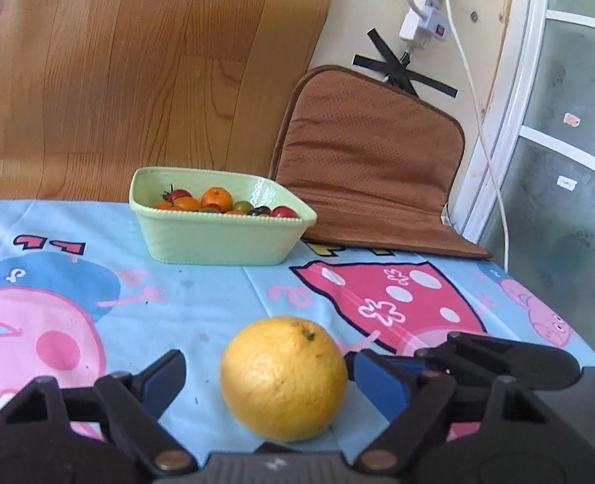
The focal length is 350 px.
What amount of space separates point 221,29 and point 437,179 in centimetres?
47.2

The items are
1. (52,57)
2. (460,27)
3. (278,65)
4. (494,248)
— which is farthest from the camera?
(494,248)

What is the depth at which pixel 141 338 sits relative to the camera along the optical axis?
0.203 metres

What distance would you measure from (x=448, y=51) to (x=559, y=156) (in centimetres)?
28.0

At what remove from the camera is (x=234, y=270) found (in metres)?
0.309

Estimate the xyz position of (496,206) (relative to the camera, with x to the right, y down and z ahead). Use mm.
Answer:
(411, -82, 634)

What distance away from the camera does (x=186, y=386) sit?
0.180m

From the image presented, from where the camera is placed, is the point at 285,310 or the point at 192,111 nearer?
the point at 285,310

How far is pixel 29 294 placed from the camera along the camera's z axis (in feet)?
0.662

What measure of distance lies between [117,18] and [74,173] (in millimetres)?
219

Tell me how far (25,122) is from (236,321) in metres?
0.404

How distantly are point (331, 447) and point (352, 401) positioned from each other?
0.039 m

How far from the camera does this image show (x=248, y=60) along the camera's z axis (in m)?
0.425

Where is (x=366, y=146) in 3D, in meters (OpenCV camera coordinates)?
(0.113, -0.155, 0.543)

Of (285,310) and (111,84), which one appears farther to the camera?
(111,84)

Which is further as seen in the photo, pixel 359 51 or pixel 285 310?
pixel 359 51

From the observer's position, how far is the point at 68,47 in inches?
12.61

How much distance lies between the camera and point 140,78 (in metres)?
0.385

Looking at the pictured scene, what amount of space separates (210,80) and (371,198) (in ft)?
1.061

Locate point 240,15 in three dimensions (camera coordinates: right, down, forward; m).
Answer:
(-0.068, -0.296, 0.379)

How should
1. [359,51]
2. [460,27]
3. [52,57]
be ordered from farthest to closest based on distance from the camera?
1. [460,27]
2. [359,51]
3. [52,57]

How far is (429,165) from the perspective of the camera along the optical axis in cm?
61.5

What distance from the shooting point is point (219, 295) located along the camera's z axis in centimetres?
27.0
